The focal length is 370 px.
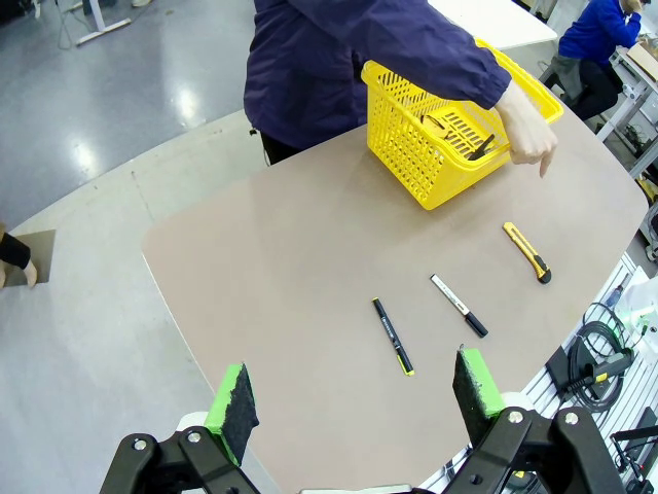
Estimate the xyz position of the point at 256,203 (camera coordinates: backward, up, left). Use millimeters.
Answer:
(-647, 83, 126)

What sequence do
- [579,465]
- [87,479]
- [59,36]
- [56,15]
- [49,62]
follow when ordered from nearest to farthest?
[579,465], [87,479], [49,62], [59,36], [56,15]

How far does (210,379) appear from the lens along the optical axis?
0.512 m

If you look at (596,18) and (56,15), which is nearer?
(596,18)

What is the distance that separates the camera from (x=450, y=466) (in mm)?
599

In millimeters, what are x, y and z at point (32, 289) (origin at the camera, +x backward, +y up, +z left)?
(-1351, -184, 1390)

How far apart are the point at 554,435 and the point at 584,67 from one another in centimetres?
280.1

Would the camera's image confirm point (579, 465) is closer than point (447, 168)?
Yes

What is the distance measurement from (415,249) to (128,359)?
124.4 cm

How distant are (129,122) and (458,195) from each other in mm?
1909

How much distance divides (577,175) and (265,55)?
801 millimetres

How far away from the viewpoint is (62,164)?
1674 millimetres

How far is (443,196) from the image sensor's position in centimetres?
63.1

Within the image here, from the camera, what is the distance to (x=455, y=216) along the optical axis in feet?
2.239

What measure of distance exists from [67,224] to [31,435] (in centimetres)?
102.2

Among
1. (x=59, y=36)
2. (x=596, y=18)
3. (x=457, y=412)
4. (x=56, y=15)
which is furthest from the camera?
(x=56, y=15)

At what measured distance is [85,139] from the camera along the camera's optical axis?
1767 mm

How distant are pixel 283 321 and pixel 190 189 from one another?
132.7 cm

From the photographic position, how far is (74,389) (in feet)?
3.954

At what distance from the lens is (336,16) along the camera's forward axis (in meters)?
0.439

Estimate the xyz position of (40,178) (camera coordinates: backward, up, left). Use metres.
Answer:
(-1.621, 0.404, 1.614)

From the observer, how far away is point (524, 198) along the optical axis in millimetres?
727

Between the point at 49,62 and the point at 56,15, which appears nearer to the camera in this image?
the point at 49,62
